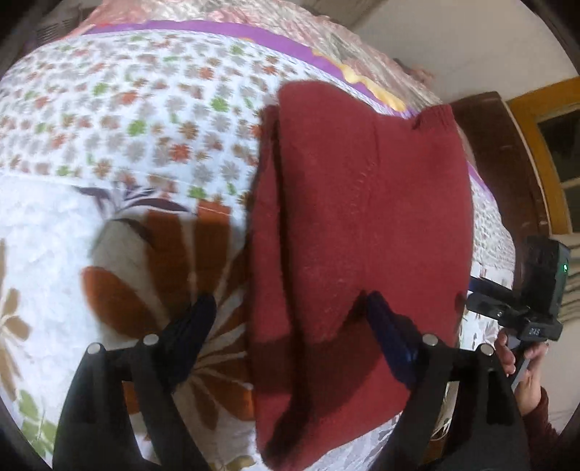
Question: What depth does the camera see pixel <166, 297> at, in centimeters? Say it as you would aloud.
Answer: ten centimetres

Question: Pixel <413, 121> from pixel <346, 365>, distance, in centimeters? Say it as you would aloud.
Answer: twenty-six centimetres

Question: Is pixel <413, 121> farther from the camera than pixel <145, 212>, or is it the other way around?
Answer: pixel <413, 121>

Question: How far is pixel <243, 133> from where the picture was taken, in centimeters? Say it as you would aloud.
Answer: thirteen centimetres

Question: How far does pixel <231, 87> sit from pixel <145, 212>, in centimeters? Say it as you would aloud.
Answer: ten centimetres

